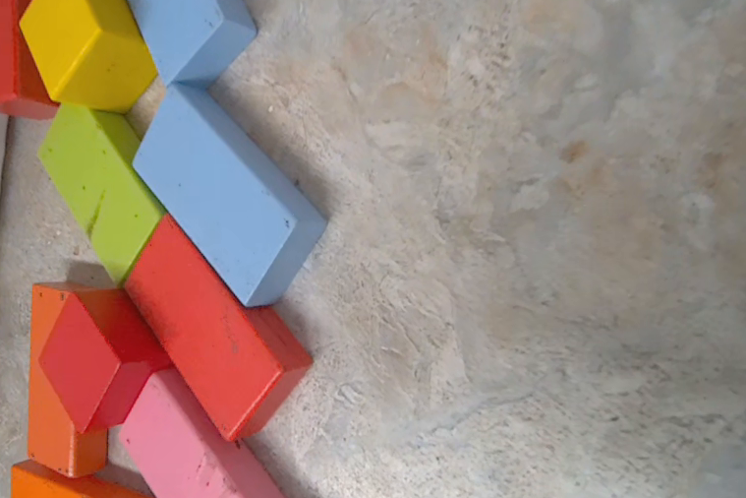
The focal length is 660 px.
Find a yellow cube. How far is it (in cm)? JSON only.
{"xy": [88, 48], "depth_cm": 19.5}
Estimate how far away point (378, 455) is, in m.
0.178
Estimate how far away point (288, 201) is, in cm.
17.7
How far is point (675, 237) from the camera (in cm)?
13.5
